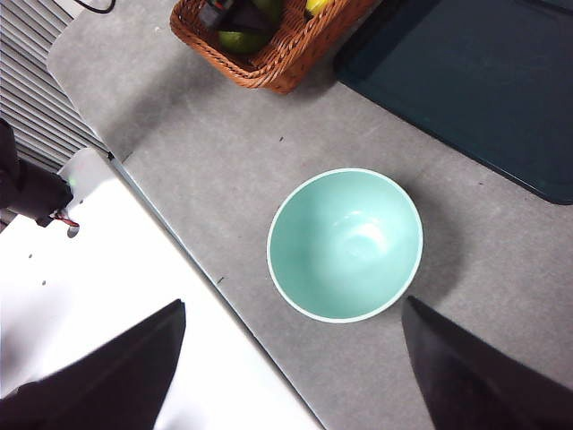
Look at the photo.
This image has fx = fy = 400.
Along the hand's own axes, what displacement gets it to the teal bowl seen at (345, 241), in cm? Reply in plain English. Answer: The hand-frame displacement from the fingertips to the teal bowl seen at (345, 241) is 4.5 cm to the right, 8.1 cm down and 22.2 cm forward.
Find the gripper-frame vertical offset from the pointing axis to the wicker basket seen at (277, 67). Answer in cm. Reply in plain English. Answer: For the arm to point straight at the wicker basket seen at (277, 67), its up/down shift in gripper coordinates is 6.3 cm up.
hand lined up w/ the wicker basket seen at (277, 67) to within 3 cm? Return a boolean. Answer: false
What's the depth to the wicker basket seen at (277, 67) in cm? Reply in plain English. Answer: Along the camera's viewing axis, the wicker basket seen at (277, 67) is 37.9 cm out.
